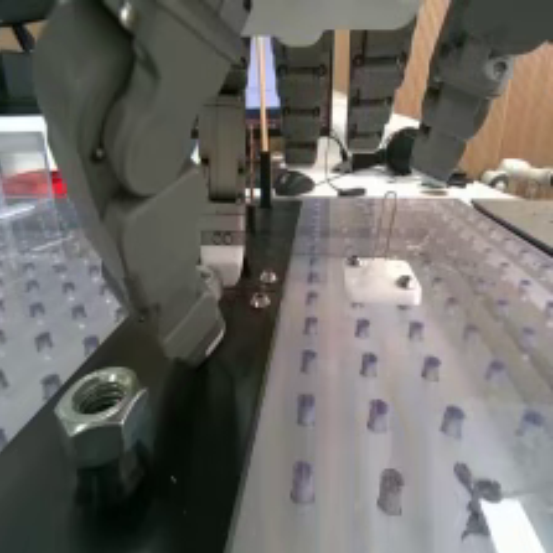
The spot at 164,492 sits 3.3 in from the camera.
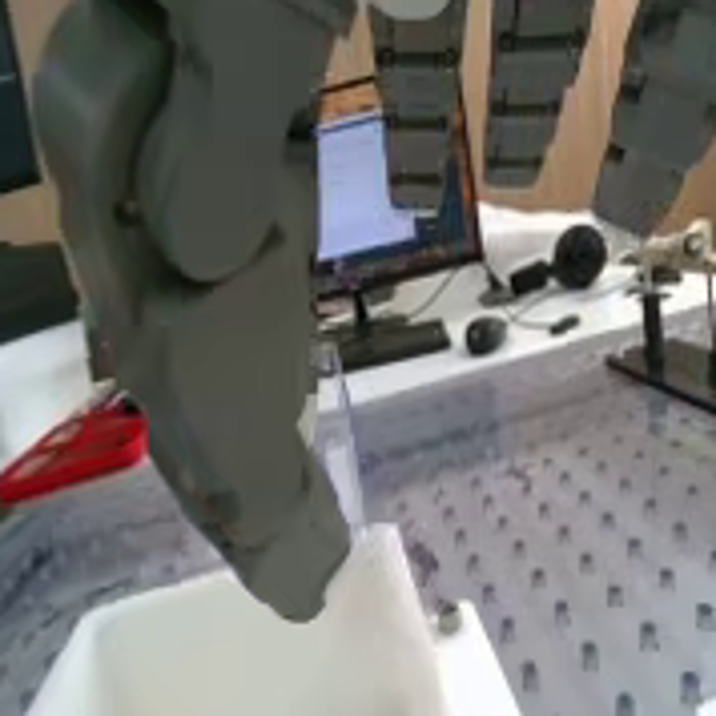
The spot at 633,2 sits 104.0 in from the camera.
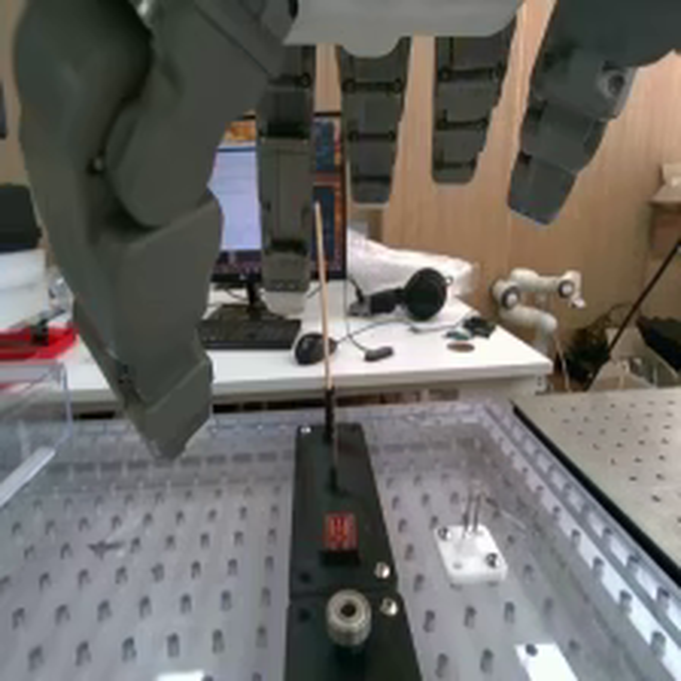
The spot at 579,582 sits 10.3 in from the camera.
